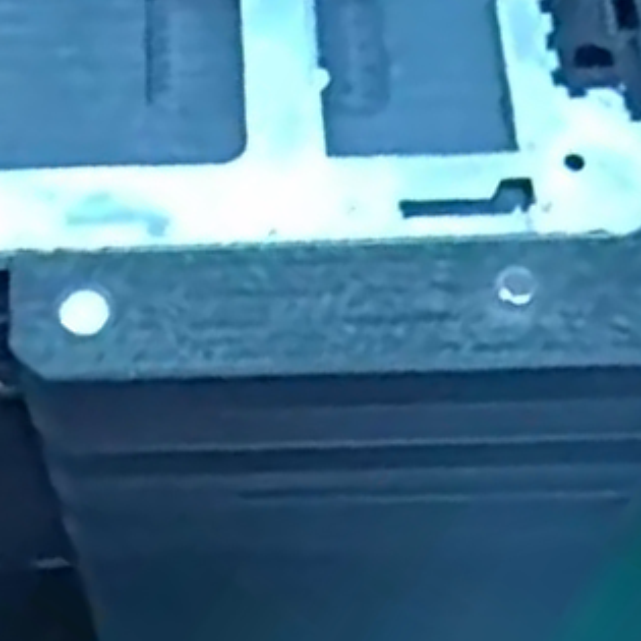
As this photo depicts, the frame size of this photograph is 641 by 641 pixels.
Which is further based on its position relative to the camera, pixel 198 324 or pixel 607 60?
pixel 607 60

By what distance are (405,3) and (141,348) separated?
73 mm

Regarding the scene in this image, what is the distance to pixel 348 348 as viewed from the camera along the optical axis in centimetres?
18.0

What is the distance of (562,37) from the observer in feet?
0.682

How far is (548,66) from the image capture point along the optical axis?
0.674ft

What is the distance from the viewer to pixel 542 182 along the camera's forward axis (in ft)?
0.645

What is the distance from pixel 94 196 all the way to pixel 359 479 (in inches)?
2.33

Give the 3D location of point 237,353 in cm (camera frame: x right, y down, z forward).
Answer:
(-1.1, 0.4, 17.8)

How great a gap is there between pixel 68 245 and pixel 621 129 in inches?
3.08

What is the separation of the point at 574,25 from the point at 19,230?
0.280ft

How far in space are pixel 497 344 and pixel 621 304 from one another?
0.017 meters

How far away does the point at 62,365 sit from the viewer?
17.6 centimetres

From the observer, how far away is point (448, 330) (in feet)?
0.595

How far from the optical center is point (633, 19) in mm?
210

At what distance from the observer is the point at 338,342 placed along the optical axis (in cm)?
18.0

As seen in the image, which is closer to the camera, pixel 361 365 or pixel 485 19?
pixel 361 365

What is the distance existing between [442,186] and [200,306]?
0.038m

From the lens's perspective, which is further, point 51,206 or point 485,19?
point 485,19

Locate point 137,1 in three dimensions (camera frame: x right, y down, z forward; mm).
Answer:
(-28, -48, 212)

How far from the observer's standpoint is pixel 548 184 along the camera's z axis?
0.197m

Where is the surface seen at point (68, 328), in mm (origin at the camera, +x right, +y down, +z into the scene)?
(-32, 1, 178)
